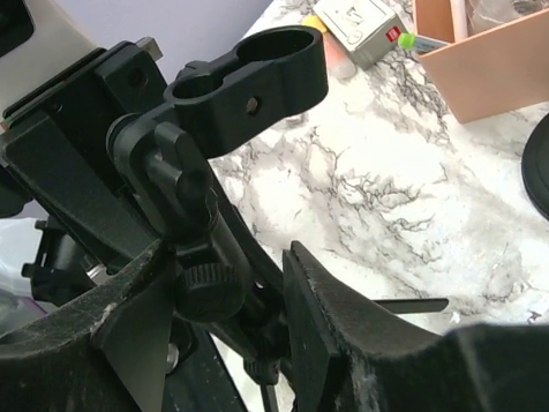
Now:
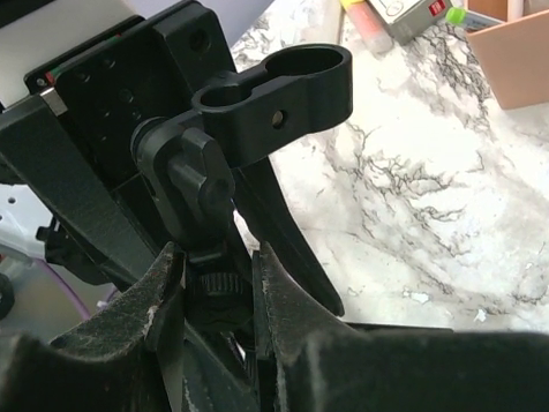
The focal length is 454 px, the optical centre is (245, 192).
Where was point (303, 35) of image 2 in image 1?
hidden
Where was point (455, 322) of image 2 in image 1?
[432, 326]
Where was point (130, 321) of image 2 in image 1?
on the gripper
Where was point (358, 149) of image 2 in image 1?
[330, 169]
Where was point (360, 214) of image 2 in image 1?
[336, 230]
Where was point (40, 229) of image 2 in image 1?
[26, 265]
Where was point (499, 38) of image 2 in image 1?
[449, 58]
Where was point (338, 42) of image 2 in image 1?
hidden
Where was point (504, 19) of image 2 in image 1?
[451, 40]
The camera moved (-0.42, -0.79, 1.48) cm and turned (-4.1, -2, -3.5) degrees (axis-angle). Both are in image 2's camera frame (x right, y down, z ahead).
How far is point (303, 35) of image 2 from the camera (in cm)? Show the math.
Match in image 1: hidden, so can't triangulate
Estimated depth ≈ 52.8 cm
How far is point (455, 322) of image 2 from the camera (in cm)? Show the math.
Match in image 1: (432, 326)
Lens distortion: small
Corrected for the turn = (432, 326) rotated by (4.1, 2, 3.5) degrees = (439, 305)
Disparity in y = 305 - 322 = -17 px
Pixels from centre = 305 - 192 = 113 px
Depth = (focal length * move down - pixels from centre * move ahead) / disparity = (454 * (-0.79) - 113 * 1.48) / (-17) = (-358.66 - 167.24) / (-17) = -525.9 / (-17) = 30.9 cm
